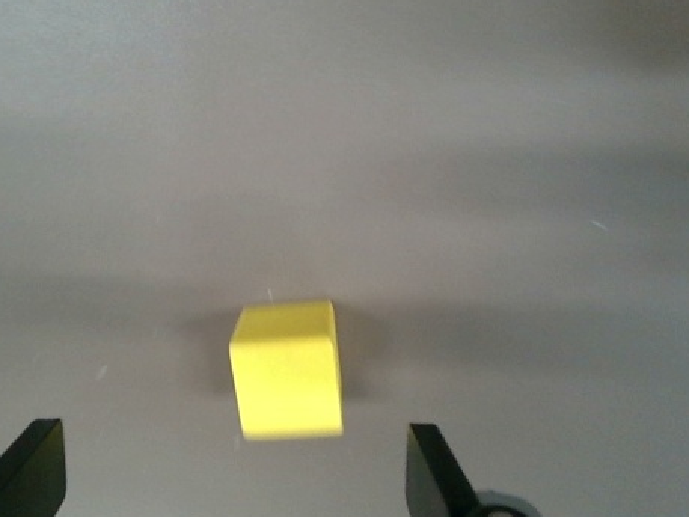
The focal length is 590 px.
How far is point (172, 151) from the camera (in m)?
0.307
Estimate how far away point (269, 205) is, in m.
0.310
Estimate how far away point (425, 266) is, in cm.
31.1
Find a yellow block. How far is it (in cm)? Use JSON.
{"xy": [284, 357], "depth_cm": 27.8}
